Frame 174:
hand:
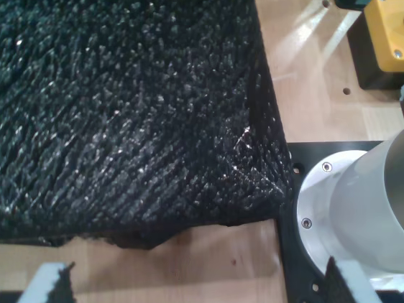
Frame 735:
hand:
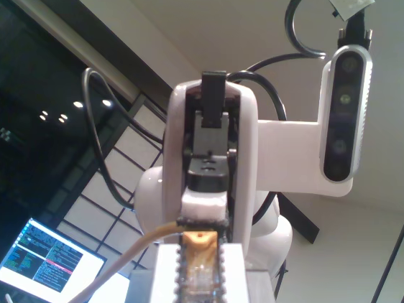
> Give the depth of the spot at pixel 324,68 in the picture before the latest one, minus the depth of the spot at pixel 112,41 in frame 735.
-207.6 centimetres.
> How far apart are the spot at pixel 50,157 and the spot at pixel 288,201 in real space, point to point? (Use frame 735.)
Around 161.4 centimetres.
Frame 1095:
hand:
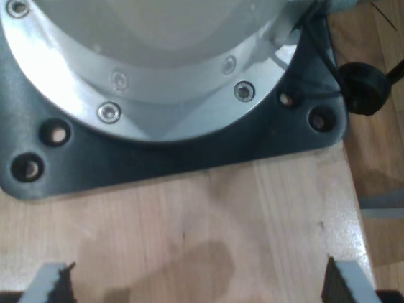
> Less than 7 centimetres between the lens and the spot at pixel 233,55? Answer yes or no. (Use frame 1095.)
No.
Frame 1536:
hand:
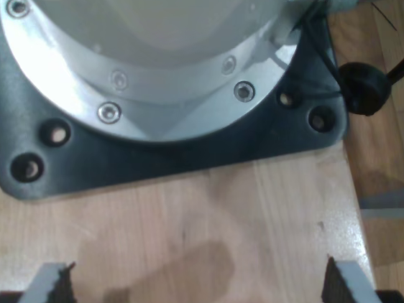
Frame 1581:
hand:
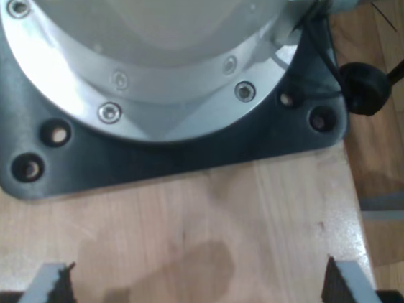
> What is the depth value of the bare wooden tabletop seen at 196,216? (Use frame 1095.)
Around 18.7 centimetres.
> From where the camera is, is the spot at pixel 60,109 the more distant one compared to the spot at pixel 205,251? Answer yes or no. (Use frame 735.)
Yes.
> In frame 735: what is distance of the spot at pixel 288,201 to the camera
Around 309.8 centimetres.
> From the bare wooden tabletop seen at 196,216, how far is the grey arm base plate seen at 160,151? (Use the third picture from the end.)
Around 3.6 centimetres.
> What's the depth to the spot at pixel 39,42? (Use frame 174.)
Around 28.0 centimetres.
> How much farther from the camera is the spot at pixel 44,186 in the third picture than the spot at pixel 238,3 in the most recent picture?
9.6 centimetres.
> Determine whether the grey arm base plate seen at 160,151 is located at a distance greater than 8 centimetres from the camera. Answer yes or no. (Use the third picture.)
Yes.
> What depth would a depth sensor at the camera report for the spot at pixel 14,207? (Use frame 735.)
Around 235.8 centimetres.
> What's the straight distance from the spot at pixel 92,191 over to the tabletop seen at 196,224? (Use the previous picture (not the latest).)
Around 4.5 centimetres.
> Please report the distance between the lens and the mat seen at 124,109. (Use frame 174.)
Around 27.5 centimetres.
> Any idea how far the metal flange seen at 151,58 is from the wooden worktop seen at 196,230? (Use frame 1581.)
Around 10.4 centimetres.
